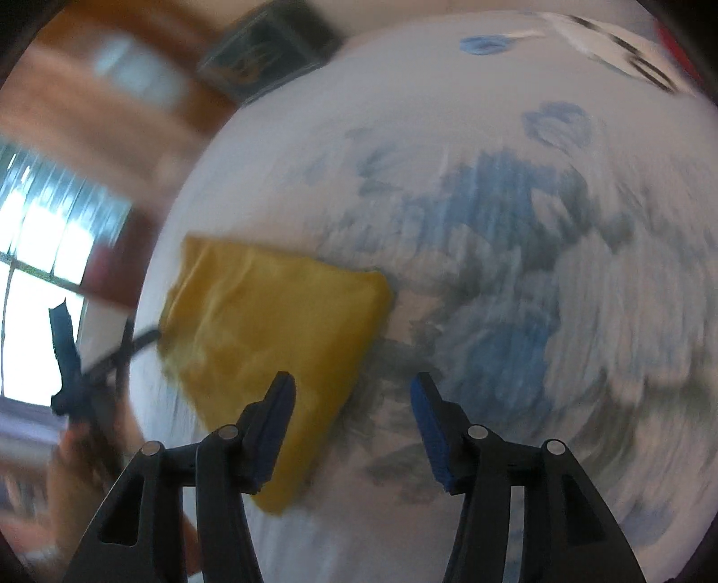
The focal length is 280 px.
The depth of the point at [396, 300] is 7 in.
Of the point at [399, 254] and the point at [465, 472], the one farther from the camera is the point at [399, 254].
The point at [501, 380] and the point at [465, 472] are 3 in apart.
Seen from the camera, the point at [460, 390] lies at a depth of 5 in.
